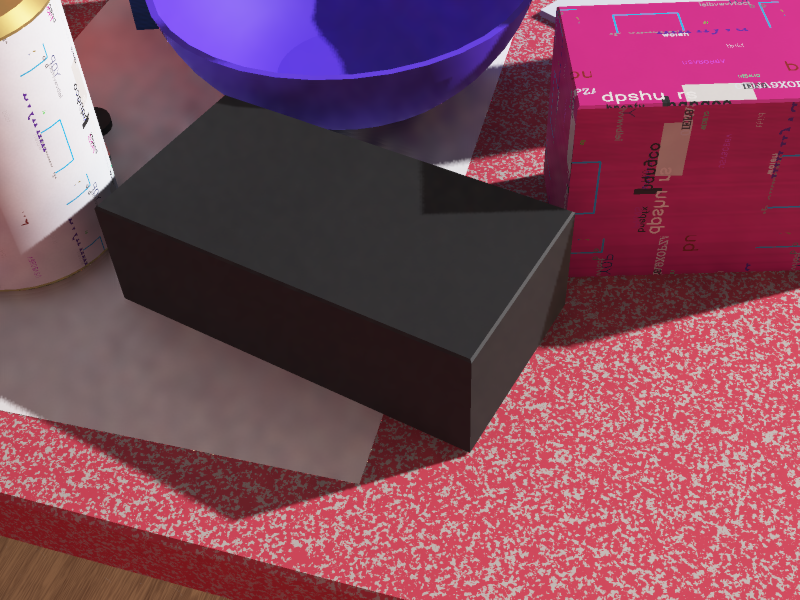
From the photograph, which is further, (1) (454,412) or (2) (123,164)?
(2) (123,164)

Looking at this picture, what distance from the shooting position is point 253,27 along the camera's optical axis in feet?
1.632

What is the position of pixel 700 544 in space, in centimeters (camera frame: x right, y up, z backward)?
(9.1, -7.4, -31.0)

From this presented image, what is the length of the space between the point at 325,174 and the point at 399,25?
17.1 cm

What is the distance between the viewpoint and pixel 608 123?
0.337 meters

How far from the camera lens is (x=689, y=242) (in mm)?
376

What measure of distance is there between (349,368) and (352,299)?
29 millimetres

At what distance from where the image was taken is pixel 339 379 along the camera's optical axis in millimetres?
348

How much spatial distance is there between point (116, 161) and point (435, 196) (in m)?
0.169

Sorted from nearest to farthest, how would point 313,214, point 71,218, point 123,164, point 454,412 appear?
point 454,412, point 313,214, point 71,218, point 123,164

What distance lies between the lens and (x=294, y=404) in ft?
1.158

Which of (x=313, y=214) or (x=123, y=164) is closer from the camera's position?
(x=313, y=214)

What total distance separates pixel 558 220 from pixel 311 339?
9.1cm

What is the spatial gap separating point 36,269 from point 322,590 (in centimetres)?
16.9

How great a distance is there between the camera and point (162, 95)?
0.483 m

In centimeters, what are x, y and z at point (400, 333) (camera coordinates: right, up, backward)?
(0.0, -1.0, -31.2)

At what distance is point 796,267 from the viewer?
0.386 meters

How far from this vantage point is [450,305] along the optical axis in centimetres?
31.8

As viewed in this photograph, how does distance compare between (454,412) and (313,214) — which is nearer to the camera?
(454,412)

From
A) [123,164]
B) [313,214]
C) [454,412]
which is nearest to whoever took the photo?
[454,412]

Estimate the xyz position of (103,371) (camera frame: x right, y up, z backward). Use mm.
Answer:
(-106, -26, -367)

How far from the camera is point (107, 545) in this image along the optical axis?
1.093 feet
